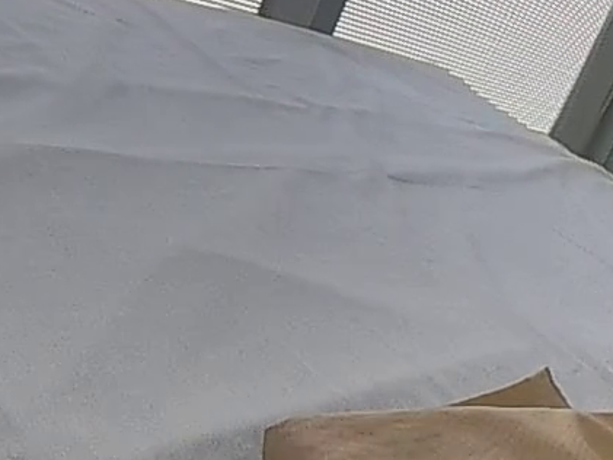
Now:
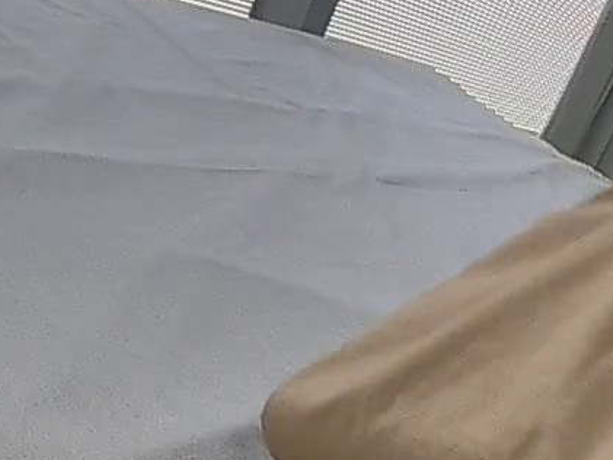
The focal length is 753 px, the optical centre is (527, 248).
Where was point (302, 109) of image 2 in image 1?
[313, 107]
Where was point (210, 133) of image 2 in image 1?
[220, 131]
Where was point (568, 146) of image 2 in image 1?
[577, 144]
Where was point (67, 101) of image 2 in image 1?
[78, 98]
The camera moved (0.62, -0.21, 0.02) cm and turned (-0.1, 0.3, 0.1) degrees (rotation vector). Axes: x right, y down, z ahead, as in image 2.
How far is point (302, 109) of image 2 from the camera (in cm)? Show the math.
Same point in image 1: (313, 107)
Lens distortion: too large to triangulate
Estimated depth ≈ 87.5 cm
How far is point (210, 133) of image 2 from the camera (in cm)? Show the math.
Same point in image 1: (220, 131)
Lens distortion: too large to triangulate
Estimated depth ≈ 65.9 cm
